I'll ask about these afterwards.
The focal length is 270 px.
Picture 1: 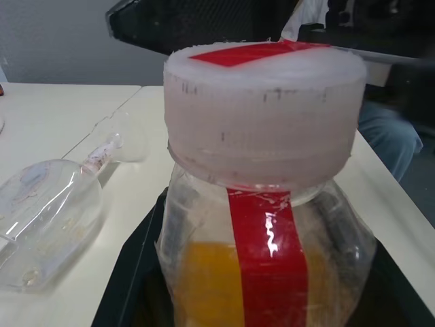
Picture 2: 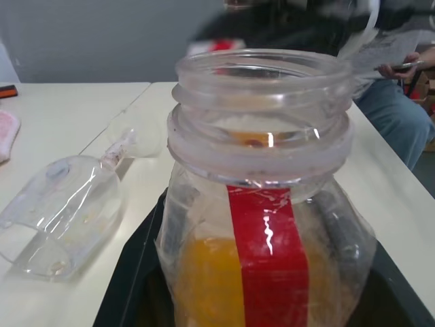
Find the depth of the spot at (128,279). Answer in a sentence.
Looking through the camera, the spot at (128,279) is about 59 mm away.

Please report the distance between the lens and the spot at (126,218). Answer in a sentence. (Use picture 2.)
The photo places the spot at (126,218) at a depth of 246 mm.

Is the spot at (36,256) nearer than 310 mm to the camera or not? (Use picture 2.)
Yes

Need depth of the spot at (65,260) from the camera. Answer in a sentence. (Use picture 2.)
The spot at (65,260) sits 208 mm from the camera.

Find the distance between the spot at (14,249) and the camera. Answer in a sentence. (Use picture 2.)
Looking through the camera, the spot at (14,249) is about 218 mm away.

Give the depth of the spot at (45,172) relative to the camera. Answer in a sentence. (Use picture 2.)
Seen from the camera, the spot at (45,172) lies at a depth of 220 mm.

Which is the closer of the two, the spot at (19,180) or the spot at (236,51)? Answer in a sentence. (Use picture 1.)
The spot at (19,180) and the spot at (236,51) differ in depth, and the closer of them is the spot at (236,51).

